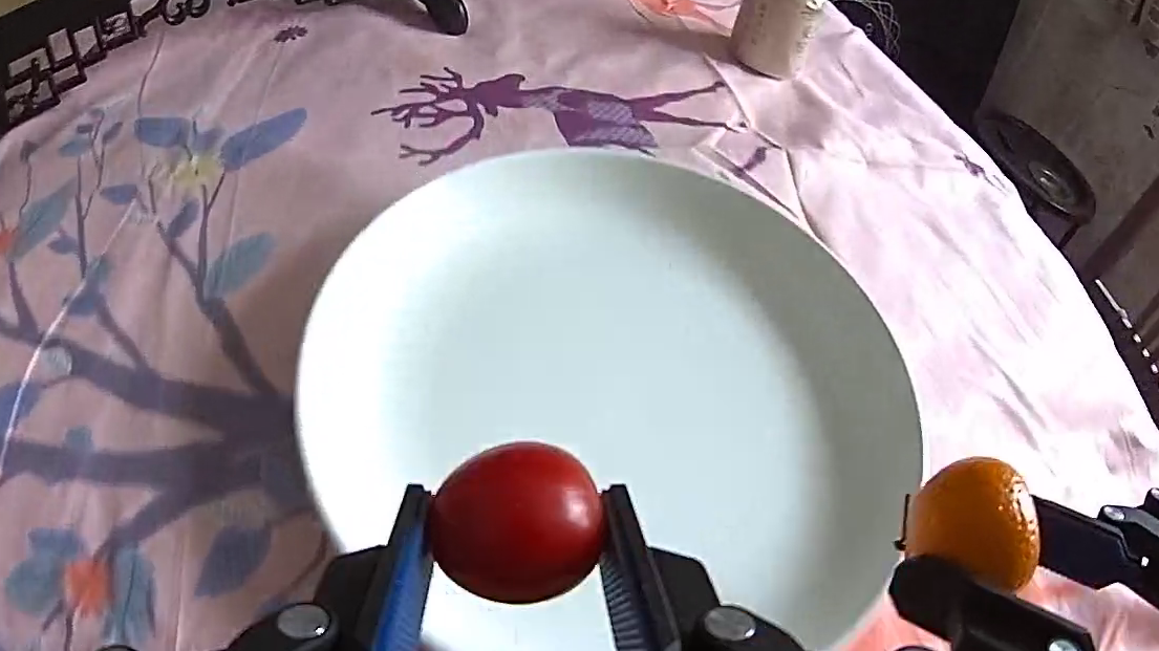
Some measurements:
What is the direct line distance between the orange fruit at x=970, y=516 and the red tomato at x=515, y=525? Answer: 10.5 cm
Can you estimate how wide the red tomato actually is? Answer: 3.1 cm
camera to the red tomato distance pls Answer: 10.5 cm
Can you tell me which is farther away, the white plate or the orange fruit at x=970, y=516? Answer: The white plate
